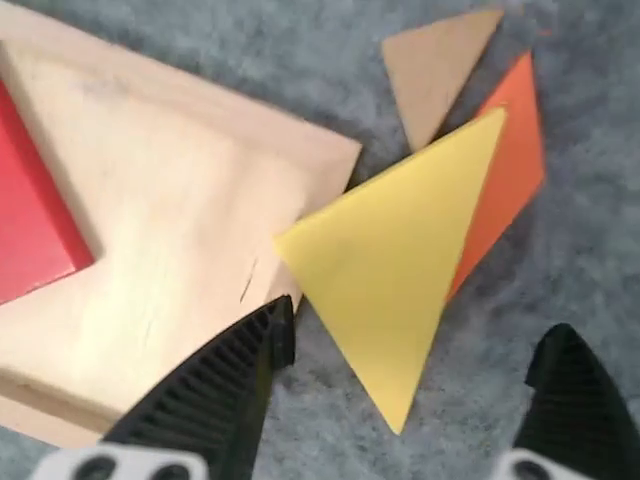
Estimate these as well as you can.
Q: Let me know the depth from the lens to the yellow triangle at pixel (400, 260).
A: 123 mm
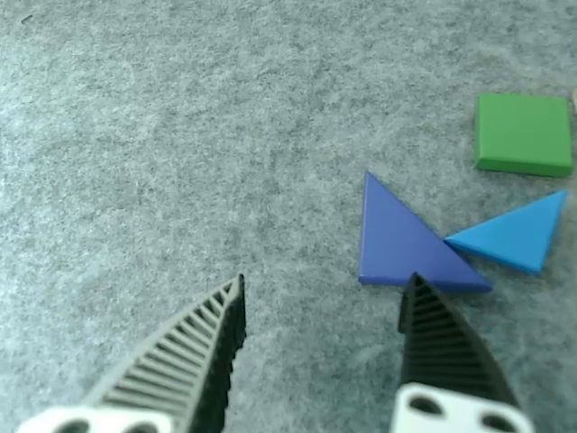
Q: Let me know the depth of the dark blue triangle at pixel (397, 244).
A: 140 mm
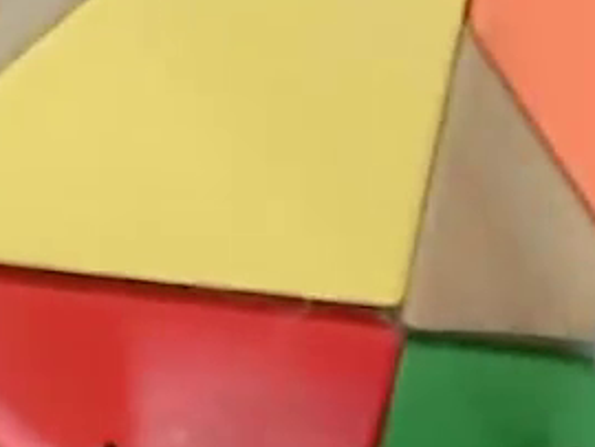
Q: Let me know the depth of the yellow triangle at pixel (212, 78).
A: 101 mm
